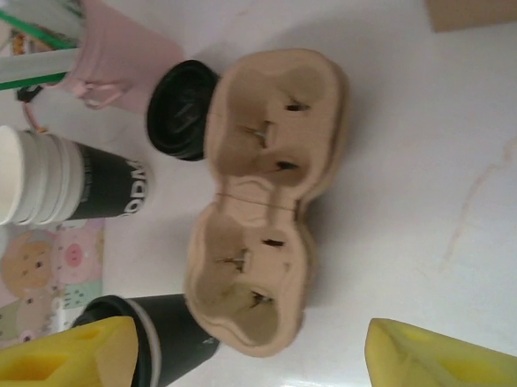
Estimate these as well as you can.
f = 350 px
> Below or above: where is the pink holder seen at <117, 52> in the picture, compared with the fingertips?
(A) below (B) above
B
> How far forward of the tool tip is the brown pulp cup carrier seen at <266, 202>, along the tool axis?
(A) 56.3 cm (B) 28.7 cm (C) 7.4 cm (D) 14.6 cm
D
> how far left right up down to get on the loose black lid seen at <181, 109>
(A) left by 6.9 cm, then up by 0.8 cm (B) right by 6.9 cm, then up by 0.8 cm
A
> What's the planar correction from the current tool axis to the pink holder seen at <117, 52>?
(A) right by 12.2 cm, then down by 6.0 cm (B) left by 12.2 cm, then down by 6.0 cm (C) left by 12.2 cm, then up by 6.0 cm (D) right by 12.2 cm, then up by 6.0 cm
C
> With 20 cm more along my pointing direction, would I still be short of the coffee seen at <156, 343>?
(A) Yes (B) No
B
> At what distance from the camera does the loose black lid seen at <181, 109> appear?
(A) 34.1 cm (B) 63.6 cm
A
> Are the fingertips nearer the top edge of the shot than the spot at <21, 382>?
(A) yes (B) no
A
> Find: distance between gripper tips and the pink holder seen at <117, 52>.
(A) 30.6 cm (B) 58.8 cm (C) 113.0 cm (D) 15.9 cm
A
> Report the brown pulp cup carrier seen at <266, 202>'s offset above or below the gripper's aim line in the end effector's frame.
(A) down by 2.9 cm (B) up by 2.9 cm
A
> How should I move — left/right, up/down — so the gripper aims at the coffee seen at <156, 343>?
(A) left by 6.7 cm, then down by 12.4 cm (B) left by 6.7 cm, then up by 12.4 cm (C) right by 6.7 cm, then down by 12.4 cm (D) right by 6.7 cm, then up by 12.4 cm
A
